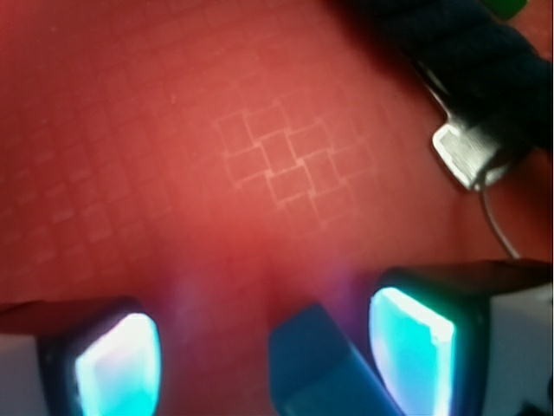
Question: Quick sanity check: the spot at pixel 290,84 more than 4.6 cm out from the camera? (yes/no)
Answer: yes

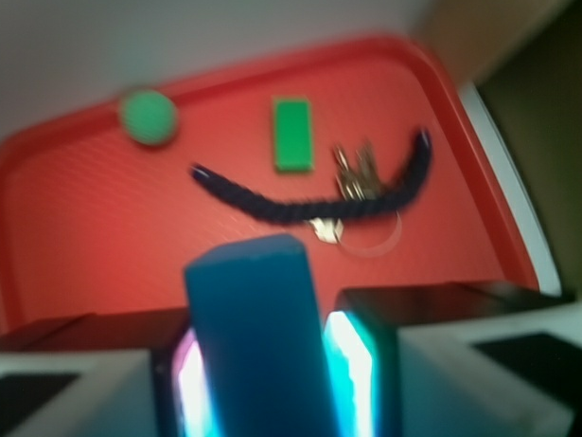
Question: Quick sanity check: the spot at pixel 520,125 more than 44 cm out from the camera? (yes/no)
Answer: no

